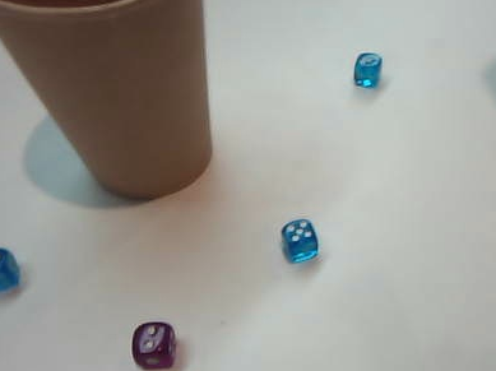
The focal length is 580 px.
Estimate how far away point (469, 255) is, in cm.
22.1
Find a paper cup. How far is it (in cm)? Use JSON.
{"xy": [103, 58], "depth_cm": 17.5}
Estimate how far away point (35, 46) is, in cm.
17.1
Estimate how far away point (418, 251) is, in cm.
22.2
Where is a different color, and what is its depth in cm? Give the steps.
Position in the image: (154, 346)
Opposite edges: (154, 321), (154, 370)
Apparent span = 370 - 321 = 49 px
Physical span: about 1.6 cm
Distance = focal length * physical span / apparent span = 580 * 1.6 / 49 = 18.9 cm
